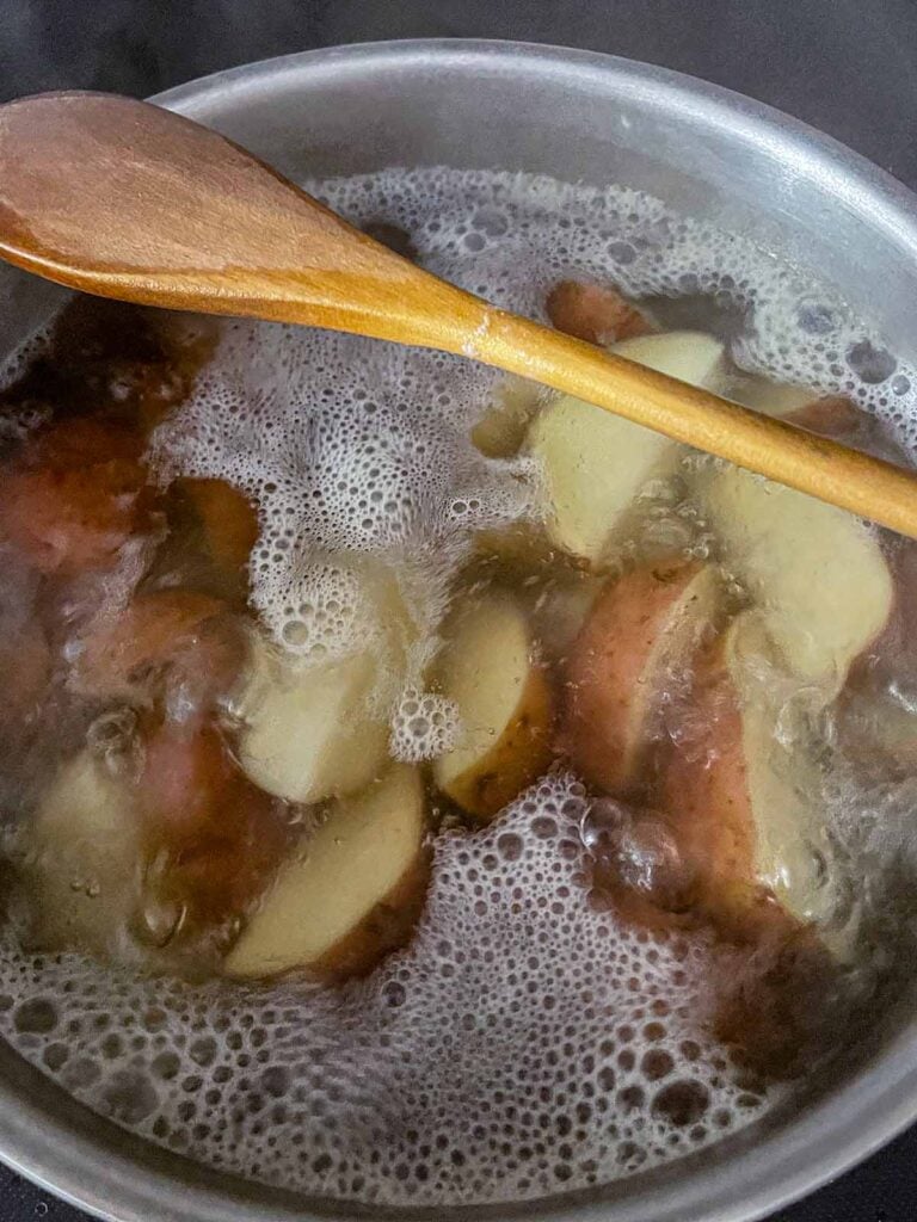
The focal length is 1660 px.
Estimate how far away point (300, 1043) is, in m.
0.313
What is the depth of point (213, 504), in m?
0.349
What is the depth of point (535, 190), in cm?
37.0
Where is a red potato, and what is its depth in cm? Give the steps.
Position in the image: (746, 791)
Endpoints: (719, 640), (758, 925)
Span in pixels = √((758 - 719)² + (925 - 640)²) = 288 px
Physical span ≈ 5.5 cm
Depth = focal length · physical span / span in pixels = 1660 · 5.5 / 288 = 31.7 cm
